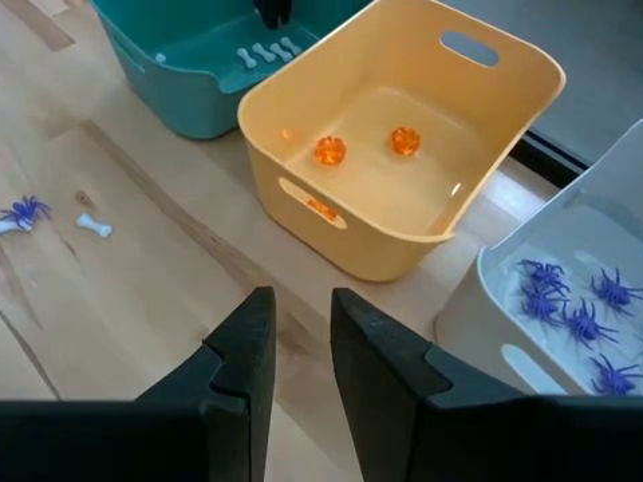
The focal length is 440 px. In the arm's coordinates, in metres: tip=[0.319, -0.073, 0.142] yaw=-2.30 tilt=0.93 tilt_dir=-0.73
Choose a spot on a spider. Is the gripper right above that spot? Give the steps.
Spider: pixel (614, 293)
Where the gripper would land: (290, 424)
Offset right in the image ~ 0.216 m
Offset up in the image ~ 0.080 m
Image right, in the arm's axes = (cos(yaw), sin(yaw)) = (cos(-2.30), sin(-2.30)) = (-0.666, -0.746)
Image up, in the arm's axes = (-sin(yaw), cos(yaw)) = (0.746, -0.666)
Move = offset right * image right + offset up * image up = 0.216 * (-0.666, -0.746) + 0.080 * (0.746, -0.666) = (-0.084, -0.214) m
New position = tip + move = (0.319, -0.073) + (-0.084, -0.214) = (0.235, -0.287) m
Length of the move = sqrt((-0.084)**2 + (-0.214)**2) = 0.230 m
Lined up (within 0.02 m)? 0.230 >= 0.02, so no
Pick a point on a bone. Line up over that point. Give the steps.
Bone: pixel (87, 222)
Where the gripper would land: (290, 424)
Offset right in the image ~ -0.137 m
Offset up in the image ~ 0.127 m
Image right, in the arm's axes = (cos(yaw), sin(yaw)) = (cos(-2.30), sin(-2.30)) = (-0.666, -0.746)
Image up, in the arm's axes = (-sin(yaw), cos(yaw)) = (0.746, -0.666)
Move = offset right * image right + offset up * image up = -0.137 * (-0.666, -0.746) + 0.127 * (0.746, -0.666) = (0.186, 0.018) m
New position = tip + move = (0.319, -0.073) + (0.186, 0.018) = (0.505, -0.055) m
Length of the move = sqrt(0.186**2 + 0.018**2) = 0.187 m
Lined up before moving (within 0.02 m)? 0.187 >= 0.02, so no
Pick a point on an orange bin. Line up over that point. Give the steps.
Orange bin: pixel (417, 68)
Where the gripper would land: (290, 424)
Offset right in the image ~ 0.109 m
Offset up in the image ~ 0.268 m
Image right, in the arm's axes = (cos(yaw), sin(yaw)) = (cos(-2.30), sin(-2.30)) = (-0.666, -0.746)
Image up, in the arm's axes = (-sin(yaw), cos(yaw)) = (0.746, -0.666)
Move = offset right * image right + offset up * image up = 0.109 * (-0.666, -0.746) + 0.268 * (0.746, -0.666) = (0.127, -0.260) m
New position = tip + move = (0.319, -0.073) + (0.127, -0.260) = (0.446, -0.333) m
Length of the move = sqrt(0.127**2 + (-0.260)**2) = 0.289 m
Lined up before moving (within 0.02 m)? 0.289 >= 0.02, so no
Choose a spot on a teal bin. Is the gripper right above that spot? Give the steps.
Teal bin: pixel (176, 38)
Where the gripper would land: (290, 424)
Offset right in the image ~ -0.097 m
Offset up in the image ~ 0.325 m
Image right, in the arm's axes = (cos(yaw), sin(yaw)) = (cos(-2.30), sin(-2.30)) = (-0.666, -0.746)
Image up, in the arm's axes = (-sin(yaw), cos(yaw)) = (0.746, -0.666)
Move = offset right * image right + offset up * image up = -0.097 * (-0.666, -0.746) + 0.325 * (0.746, -0.666) = (0.307, -0.144) m
New position = tip + move = (0.319, -0.073) + (0.307, -0.144) = (0.626, -0.217) m
Length of the move = sqrt(0.307**2 + (-0.144)**2) = 0.339 m
Lined up (within 0.02 m)? 0.339 >= 0.02, so no
